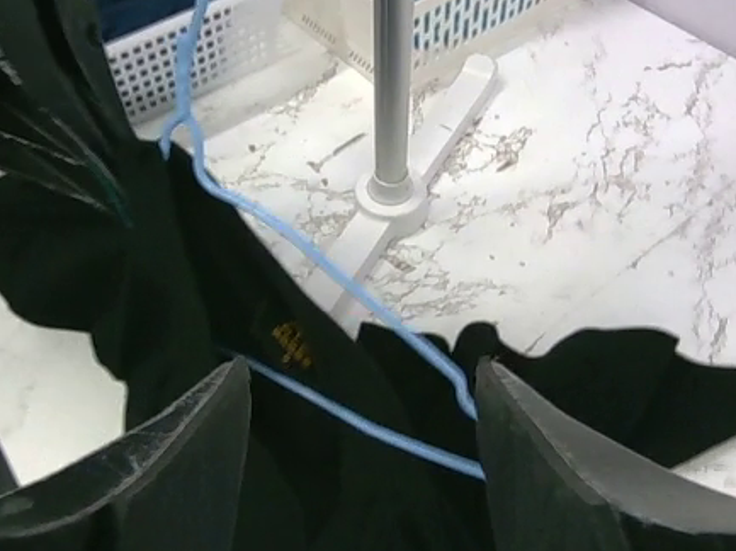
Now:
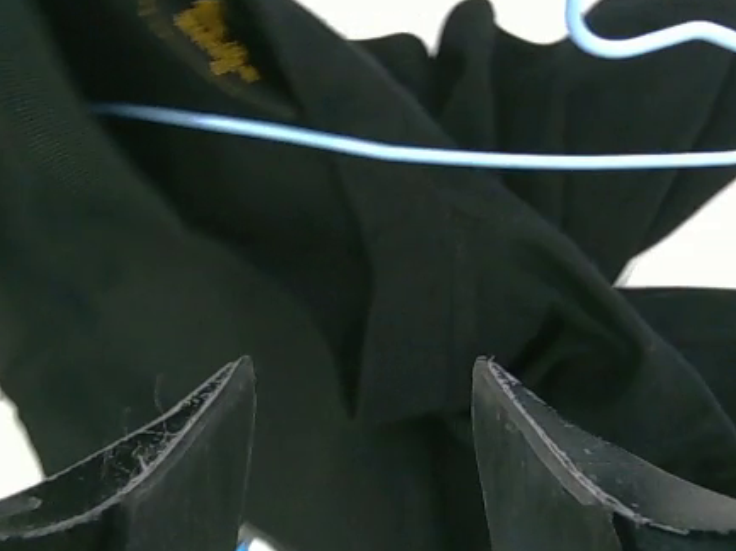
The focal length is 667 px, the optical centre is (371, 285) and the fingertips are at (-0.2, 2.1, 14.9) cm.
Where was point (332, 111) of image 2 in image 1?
[346, 392]
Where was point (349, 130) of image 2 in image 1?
[351, 405]
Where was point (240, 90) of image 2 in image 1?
[299, 371]
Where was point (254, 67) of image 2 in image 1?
[309, 358]
